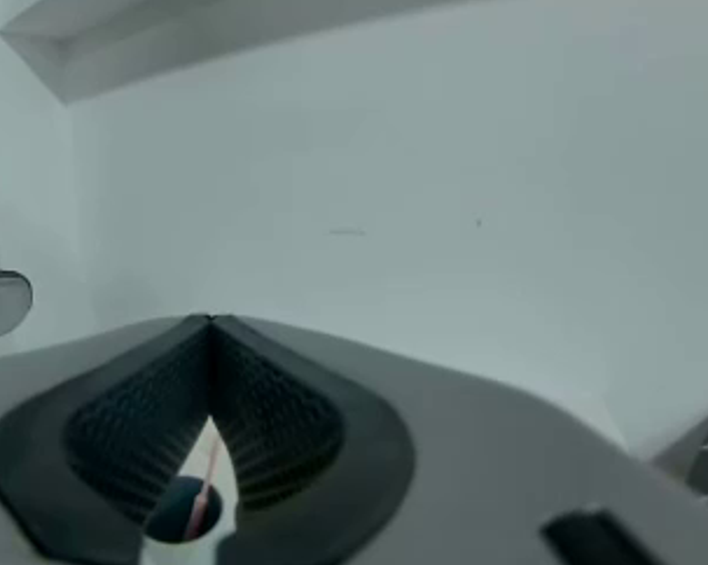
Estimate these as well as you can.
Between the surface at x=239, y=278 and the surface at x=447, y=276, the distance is thirty centimetres.
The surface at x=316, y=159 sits forty-six centimetres from the camera.
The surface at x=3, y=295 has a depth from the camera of eleven centimetres.
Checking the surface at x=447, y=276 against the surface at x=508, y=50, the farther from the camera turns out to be the surface at x=447, y=276.
